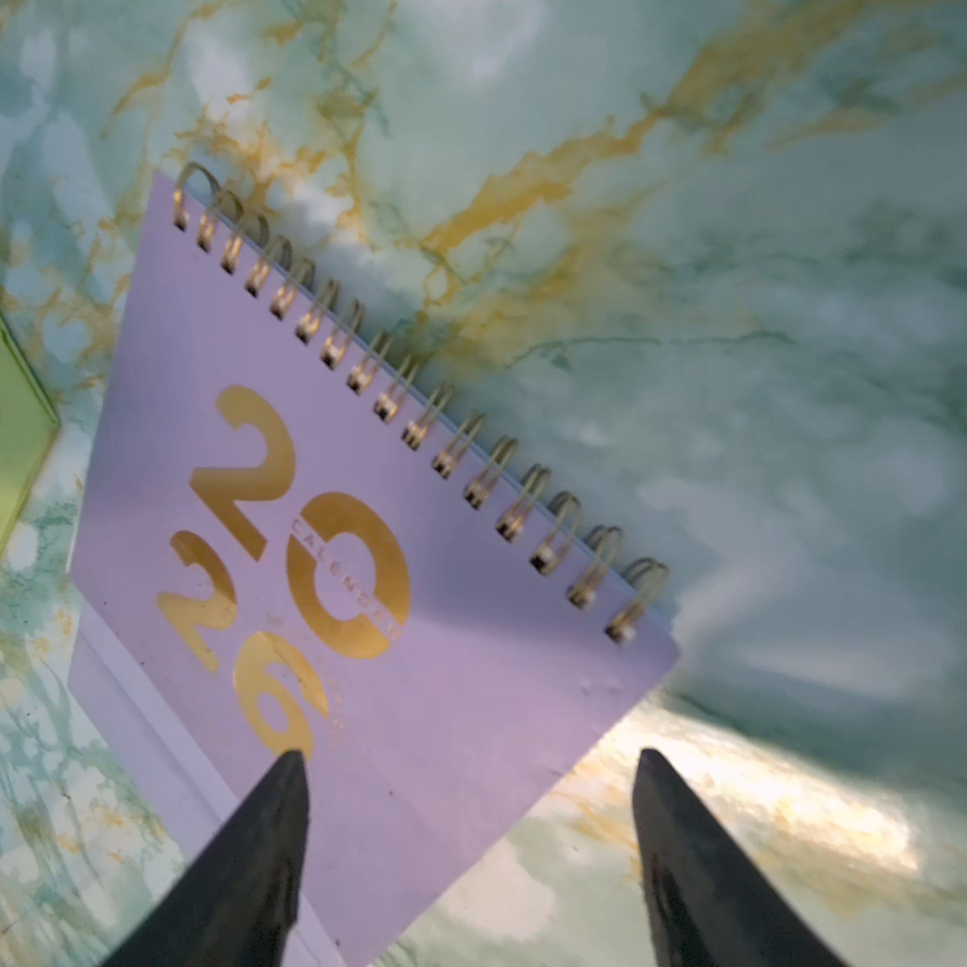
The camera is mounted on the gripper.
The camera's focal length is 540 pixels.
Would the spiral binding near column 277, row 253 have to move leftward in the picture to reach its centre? no
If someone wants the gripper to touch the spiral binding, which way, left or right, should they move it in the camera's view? left
